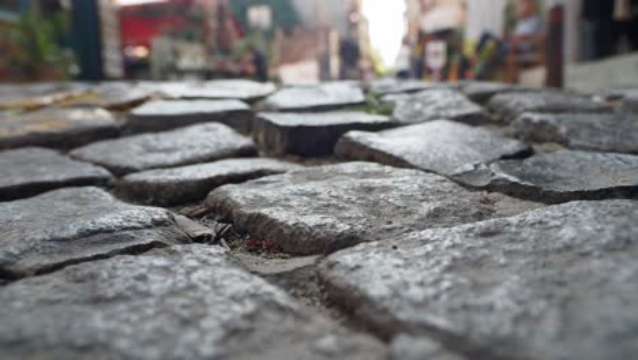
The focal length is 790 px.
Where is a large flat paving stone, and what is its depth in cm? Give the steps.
Location: (351, 206)
Edges: (209, 206), (530, 203)
Span in the image = √((530 - 209)² + (206 - 203)²) = 321 px
Actual span ≈ 18.0 cm
Distance = focal length · actual span / span in the image = 790 · 18.0 / 321 = 44.3 cm
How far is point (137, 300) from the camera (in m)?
0.400
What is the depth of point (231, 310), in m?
0.398
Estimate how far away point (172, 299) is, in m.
0.401
